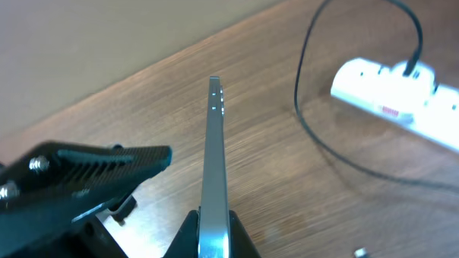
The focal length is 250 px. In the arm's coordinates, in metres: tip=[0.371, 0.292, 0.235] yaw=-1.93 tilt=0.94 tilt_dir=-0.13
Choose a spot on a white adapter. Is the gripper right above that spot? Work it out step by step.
White adapter: at (409, 100)
Spot straight below the gripper: (271, 248)
Error right in the image ≈ 0.175 m
Error up in the image ≈ 0.150 m
Image right, in the arm's axes = (cos(yaw), sin(yaw)) = (cos(-1.93), sin(-1.93)) = (-0.352, -0.936)
Image up, in the arm's axes = (-sin(yaw), cos(yaw)) = (0.936, -0.352)
Move = error right × image right + error up × image up = 0.175 × (-0.352, -0.936) + 0.150 × (0.936, -0.352) = (0.079, -0.217) m
Target = tip + move = (0.371, 0.292) + (0.079, -0.217) = (0.450, 0.075) m
Length of the move = √(0.079² + (-0.217)²) = 0.231 m
Lined up (within 0.02 m)? 0.231 ≥ 0.02, so no
